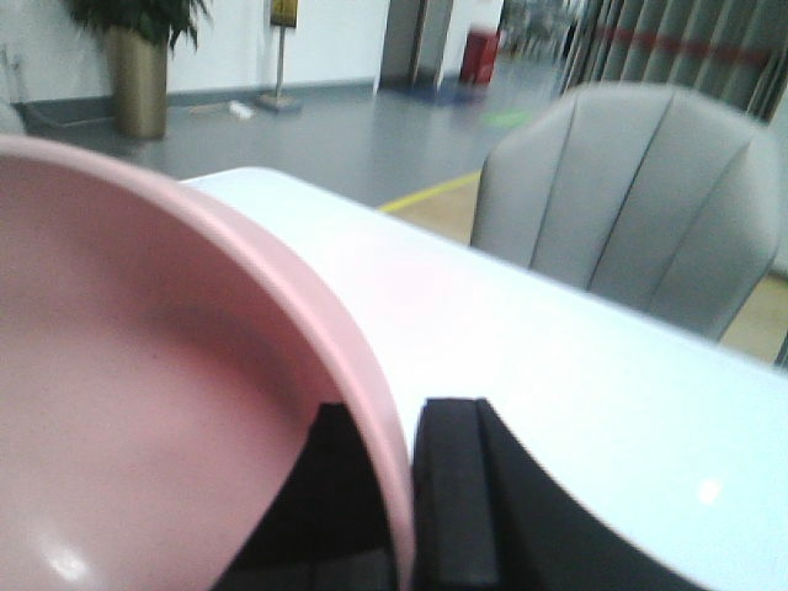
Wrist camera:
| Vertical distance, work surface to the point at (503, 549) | 236 millimeters. |
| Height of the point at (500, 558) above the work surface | 235 millimeters. |
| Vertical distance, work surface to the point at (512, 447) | 235 millimeters. |
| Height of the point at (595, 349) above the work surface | 0 millimeters. |
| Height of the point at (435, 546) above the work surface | 231 millimeters. |
